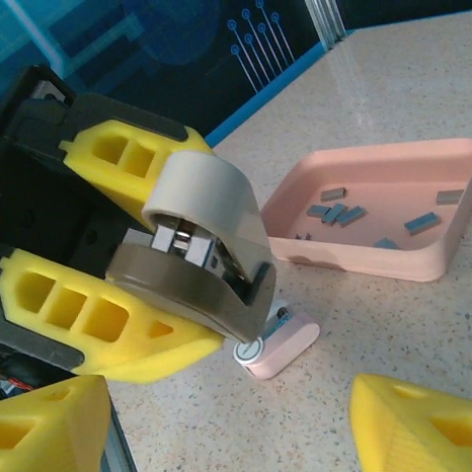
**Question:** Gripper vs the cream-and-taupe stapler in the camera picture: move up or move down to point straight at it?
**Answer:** up

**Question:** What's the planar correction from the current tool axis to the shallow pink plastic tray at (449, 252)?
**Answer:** 16.3 centimeters right; 5.9 centimeters down

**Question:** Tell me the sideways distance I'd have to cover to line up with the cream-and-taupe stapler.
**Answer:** 0.6 centimeters left

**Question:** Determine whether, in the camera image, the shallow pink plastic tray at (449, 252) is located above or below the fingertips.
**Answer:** above

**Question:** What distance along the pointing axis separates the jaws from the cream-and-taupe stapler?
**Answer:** 1.0 centimeters

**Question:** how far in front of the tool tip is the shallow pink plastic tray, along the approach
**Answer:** 18.9 centimeters

